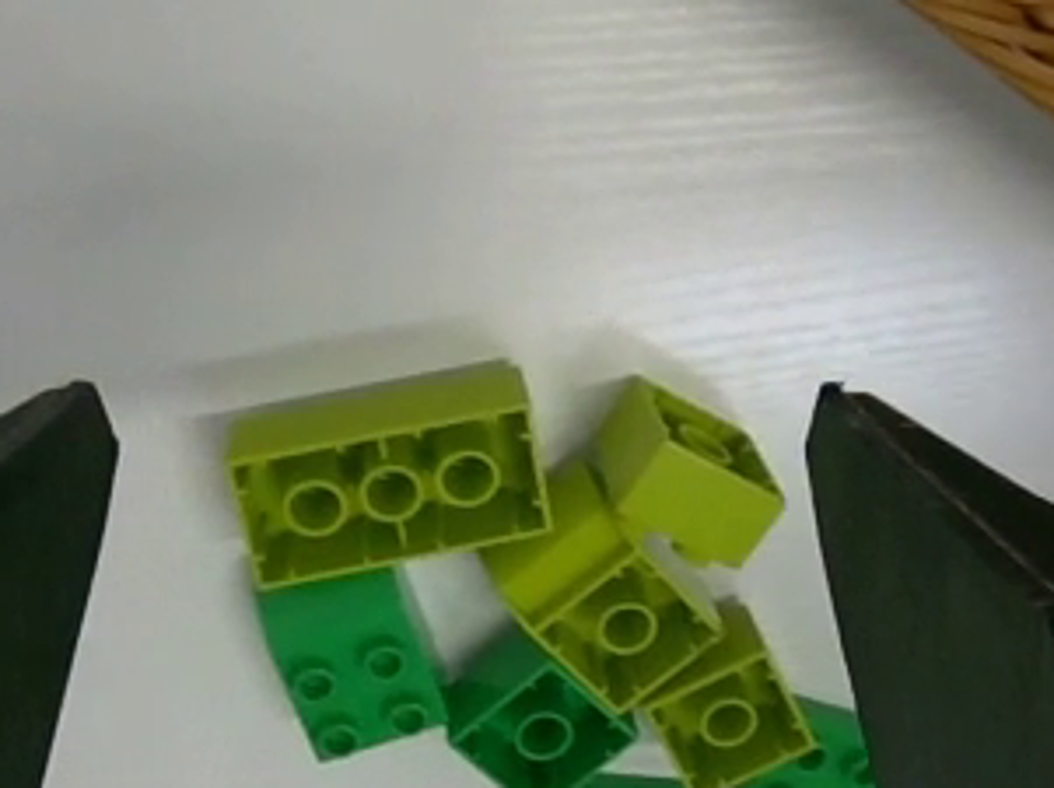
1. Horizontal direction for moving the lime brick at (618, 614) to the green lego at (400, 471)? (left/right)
left
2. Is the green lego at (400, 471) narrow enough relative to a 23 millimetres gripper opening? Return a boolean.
false
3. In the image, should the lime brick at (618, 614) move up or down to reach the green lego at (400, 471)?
up
